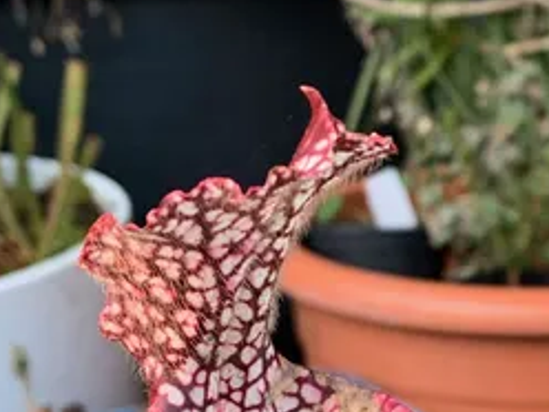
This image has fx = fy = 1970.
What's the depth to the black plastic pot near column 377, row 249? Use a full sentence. The estimated depth of the black plastic pot near column 377, row 249 from the camera is 4.5ft.
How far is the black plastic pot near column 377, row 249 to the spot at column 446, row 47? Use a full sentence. The distance separating the black plastic pot near column 377, row 249 and the spot at column 446, row 47 is roughly 0.6ft.
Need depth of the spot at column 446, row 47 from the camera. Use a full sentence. Measured from the camera, the spot at column 446, row 47 is 4.8ft away.
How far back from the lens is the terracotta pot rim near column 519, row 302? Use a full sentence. The terracotta pot rim near column 519, row 302 appears at a camera distance of 4.0ft.
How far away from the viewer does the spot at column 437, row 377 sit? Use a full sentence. Measured from the camera, the spot at column 437, row 377 is 4.2ft away.
